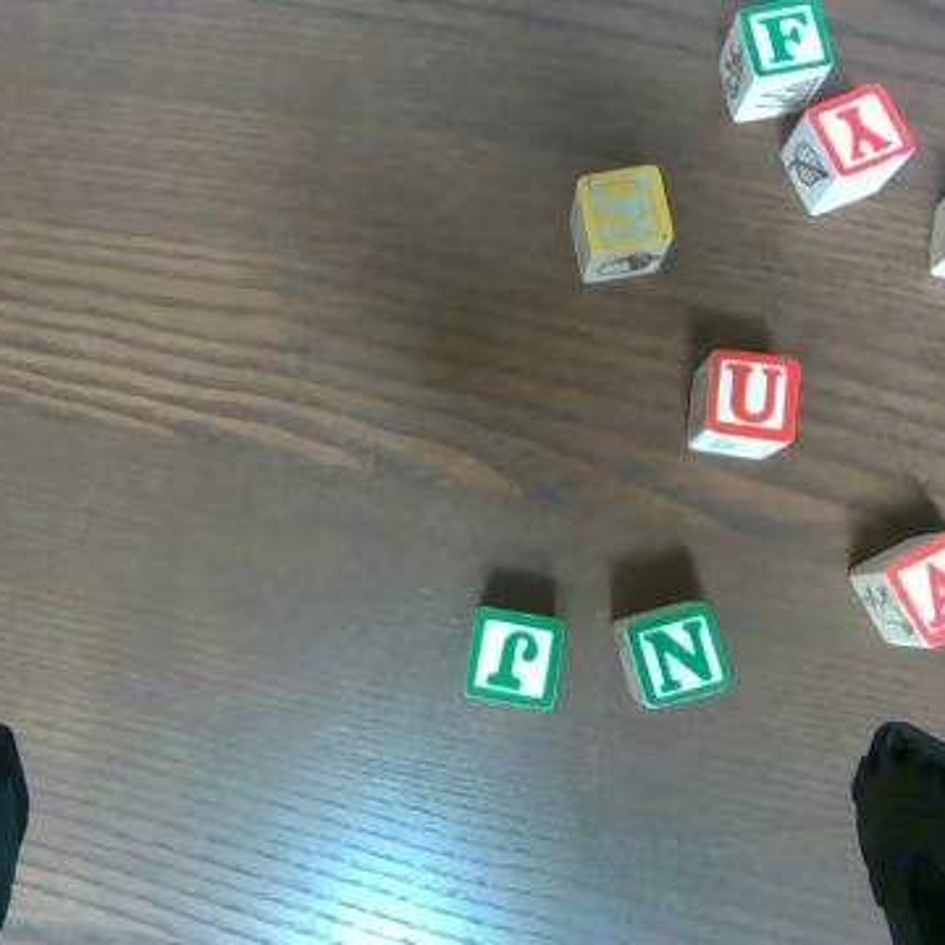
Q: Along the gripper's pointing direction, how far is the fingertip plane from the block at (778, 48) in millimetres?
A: 286 millimeters
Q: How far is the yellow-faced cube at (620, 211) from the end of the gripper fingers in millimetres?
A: 261 millimeters
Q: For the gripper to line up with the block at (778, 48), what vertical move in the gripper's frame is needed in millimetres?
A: up 76 millimeters
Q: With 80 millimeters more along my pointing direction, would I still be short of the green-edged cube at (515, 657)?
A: yes
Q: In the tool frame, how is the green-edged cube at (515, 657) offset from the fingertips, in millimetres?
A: right 29 millimeters, down 109 millimeters, forward 160 millimeters
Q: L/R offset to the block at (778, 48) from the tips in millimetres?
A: right 131 millimeters
